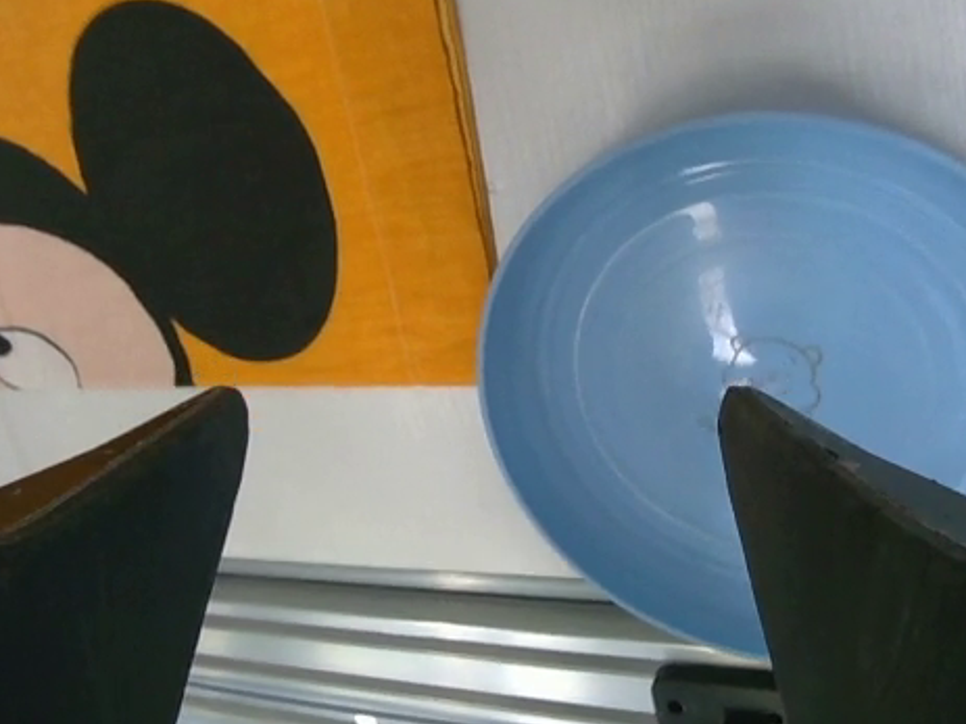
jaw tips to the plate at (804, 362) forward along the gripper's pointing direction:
79 mm.
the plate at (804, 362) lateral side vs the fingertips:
Right.
